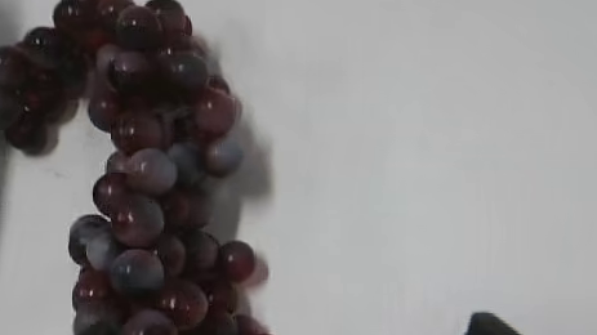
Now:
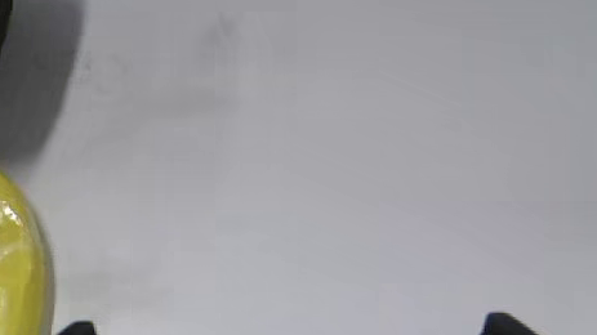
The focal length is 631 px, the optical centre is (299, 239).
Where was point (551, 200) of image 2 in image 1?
out of view
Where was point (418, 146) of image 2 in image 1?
[552, 231]
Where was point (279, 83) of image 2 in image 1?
[319, 128]
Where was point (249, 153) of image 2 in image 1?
[285, 268]
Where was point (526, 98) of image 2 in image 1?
out of view
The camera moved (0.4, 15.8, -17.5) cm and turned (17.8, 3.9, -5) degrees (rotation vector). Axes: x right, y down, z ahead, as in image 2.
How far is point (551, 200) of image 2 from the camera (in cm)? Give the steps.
In image 1: out of view, so can't triangulate
Depth by eye ≈ 42.9 cm
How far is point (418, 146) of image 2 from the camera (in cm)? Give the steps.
In image 1: (552, 231)
Lens distortion: small
Without the rotation = (552, 231) rotated by (-17.8, -3.9, 5) degrees = (506, 452)
Disparity in y = 452 − 146 = 306 px
Pixels from centre = 452 − 239 = 213 px
Depth = (focal length × move down − pixels from centre × move ahead) / disparity = (631 × 15.8 − 213 × (-17.5)) / 306 = (9969.8 − (-3727.5)) / 306 = 13697.3 / 306 = 44.8 cm
